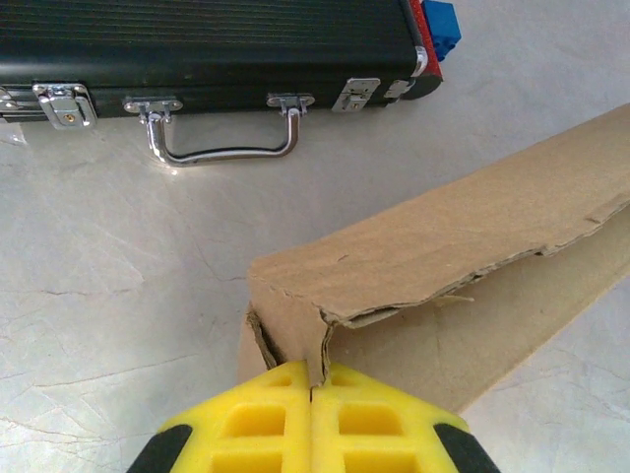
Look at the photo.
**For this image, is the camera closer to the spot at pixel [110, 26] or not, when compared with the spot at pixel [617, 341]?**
Yep

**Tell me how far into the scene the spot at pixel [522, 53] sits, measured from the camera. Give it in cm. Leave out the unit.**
41

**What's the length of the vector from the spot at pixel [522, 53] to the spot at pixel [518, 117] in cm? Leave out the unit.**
9

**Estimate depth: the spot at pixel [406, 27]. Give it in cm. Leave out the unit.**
28

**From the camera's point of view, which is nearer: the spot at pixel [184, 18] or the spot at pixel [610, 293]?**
spot at pixel [184, 18]

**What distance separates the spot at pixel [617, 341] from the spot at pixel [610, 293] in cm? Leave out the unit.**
4

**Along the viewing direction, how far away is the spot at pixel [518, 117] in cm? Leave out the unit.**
38

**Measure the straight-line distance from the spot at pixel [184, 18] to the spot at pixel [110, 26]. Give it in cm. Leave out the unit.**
4

